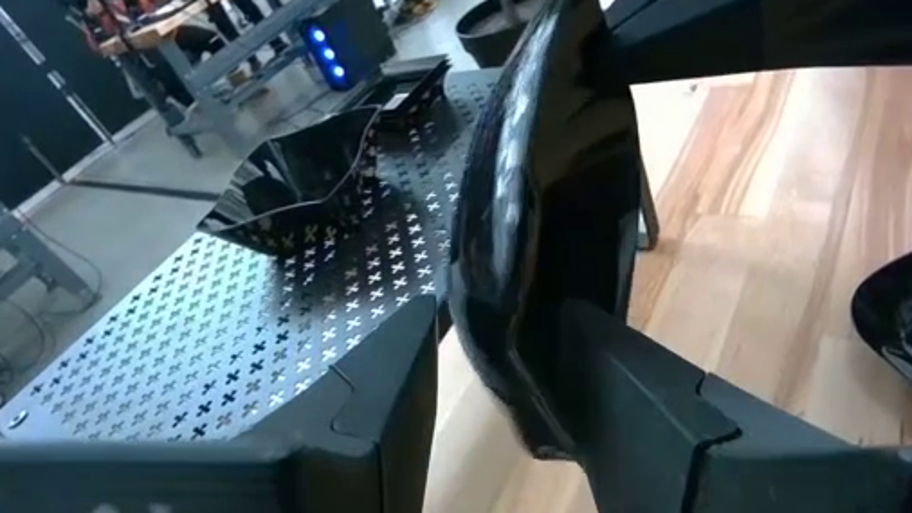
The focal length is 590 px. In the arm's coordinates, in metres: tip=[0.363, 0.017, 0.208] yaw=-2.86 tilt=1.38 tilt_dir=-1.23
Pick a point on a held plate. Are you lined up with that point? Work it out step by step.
Held plate: pixel (532, 134)
Spot straight below the gripper: (508, 328)
Offset right in the picture ~ 0.015 m
Offset up in the picture ~ 0.013 m
Picture right, in the arm's axes = (cos(yaw), sin(yaw)) = (cos(-2.86), sin(-2.86)) = (-0.961, -0.278)
Picture up, in the arm's axes = (-sin(yaw), cos(yaw)) = (0.278, -0.961)
Move = offset right * picture right + offset up * picture up = 0.015 * (-0.961, -0.278) + 0.013 * (0.278, -0.961) = (-0.011, -0.017) m
Goal = tip + move = (0.363, 0.017) + (-0.011, -0.017) = (0.352, 0.000) m
Distance to move = sqrt((-0.011)**2 + (-0.017)**2) = 0.02025 m
Lined up (within 0.02 m)? 0.02025 >= 0.02, so no
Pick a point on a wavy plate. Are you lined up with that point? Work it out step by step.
Wavy plate: pixel (298, 188)
Spot straight below the gripper: (508, 328)
Offset right in the picture ~ -0.122 m
Offset up in the picture ~ 0.218 m
Picture right, in the arm's axes = (cos(yaw), sin(yaw)) = (cos(-2.86), sin(-2.86)) = (-0.961, -0.278)
Picture up, in the arm's axes = (-sin(yaw), cos(yaw)) = (0.278, -0.961)
Move = offset right * picture right + offset up * picture up = -0.122 * (-0.961, -0.278) + 0.218 * (0.278, -0.961) = (0.178, -0.176) m
Goal = tip + move = (0.363, 0.017) + (0.178, -0.176) = (0.541, -0.159) m
Distance to move = sqrt(0.178**2 + (-0.176)**2) = 0.250 m
Lined up (within 0.02 m)? 0.250 >= 0.02, so no
